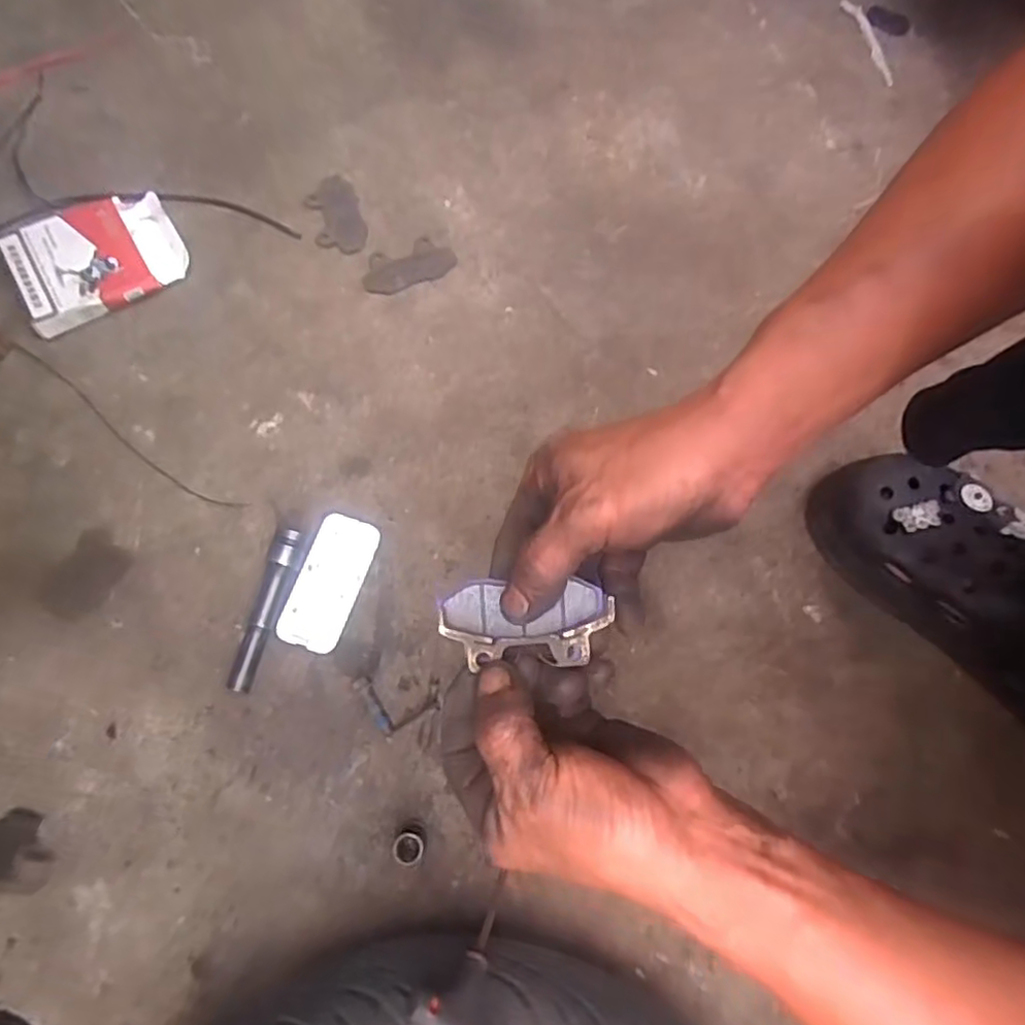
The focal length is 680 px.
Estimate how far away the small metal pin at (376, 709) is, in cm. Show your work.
Edge pixels: (358, 676), (391, 734)
Physical size ≈ 4.2 cm
Apparent size = √((391 - 358)² + (734 - 676)²) = 67 px
Distance = focal length · physical size / apparent size = 680 · 4.2 / 67 = 42.6 cm
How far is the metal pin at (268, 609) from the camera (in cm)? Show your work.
Edge pixels: (290, 526), (238, 693)
Physical size ≈ 11.5 cm
Apparent size = √((290 - 238)² + (693 - 526)²) = 175 px
Distance = focal length · physical size / apparent size = 680 · 11.5 / 175 = 44.7 cm
